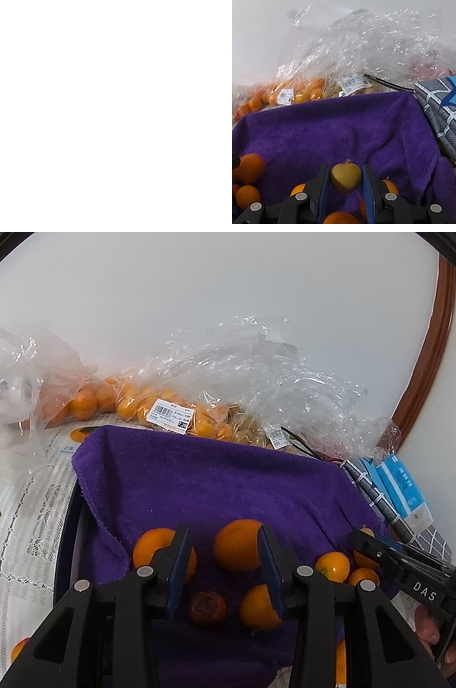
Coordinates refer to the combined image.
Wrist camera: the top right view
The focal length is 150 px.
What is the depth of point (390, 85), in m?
0.238
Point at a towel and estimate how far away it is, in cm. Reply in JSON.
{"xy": [343, 132], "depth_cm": 21.2}
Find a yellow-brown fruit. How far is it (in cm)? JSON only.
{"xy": [345, 177], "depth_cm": 10.5}
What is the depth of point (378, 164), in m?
0.160
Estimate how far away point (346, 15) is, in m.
0.274
